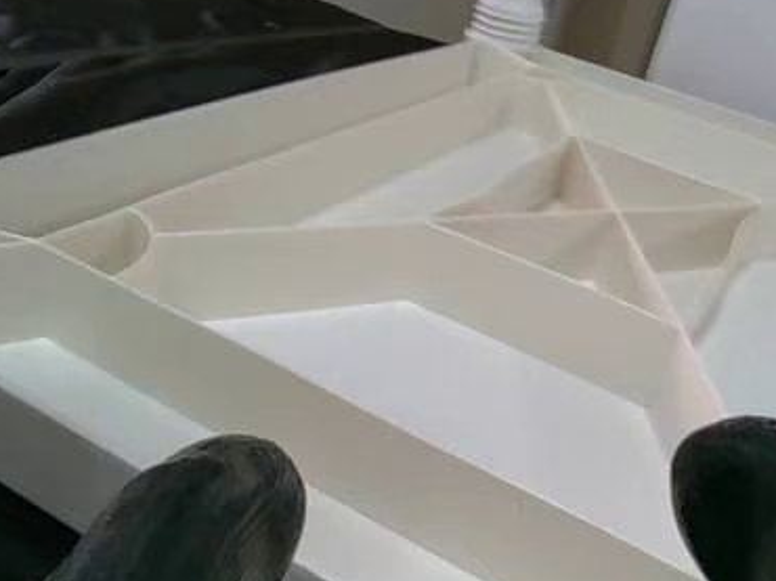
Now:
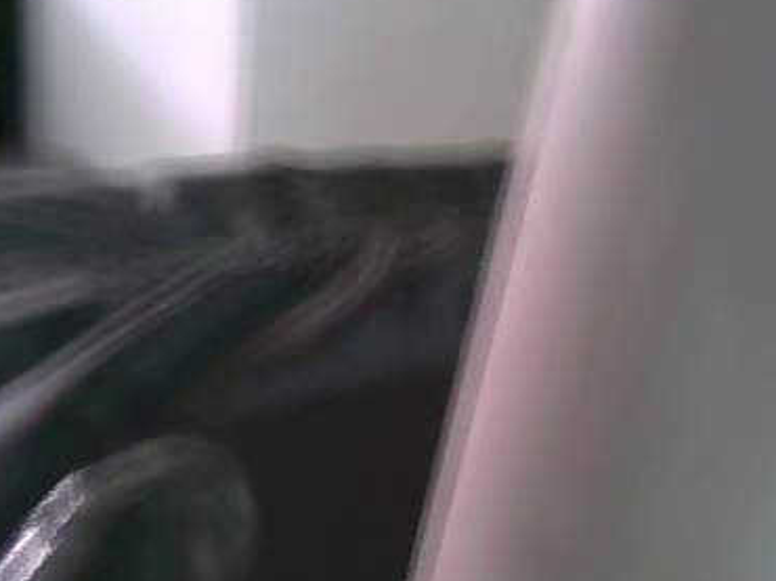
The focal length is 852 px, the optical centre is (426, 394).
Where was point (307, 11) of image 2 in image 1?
out of view
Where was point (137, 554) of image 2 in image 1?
on the gripper
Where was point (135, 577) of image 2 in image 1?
on the gripper
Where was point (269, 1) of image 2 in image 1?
out of view
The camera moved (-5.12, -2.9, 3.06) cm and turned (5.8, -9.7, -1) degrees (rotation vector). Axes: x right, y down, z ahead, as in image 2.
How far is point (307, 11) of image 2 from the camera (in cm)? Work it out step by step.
In image 1: out of view, so can't triangulate
Depth ≈ 78.1 cm
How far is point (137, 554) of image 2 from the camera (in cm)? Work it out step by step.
In image 1: it moves with the camera, so can't triangulate
Depth ≈ 7.2 cm
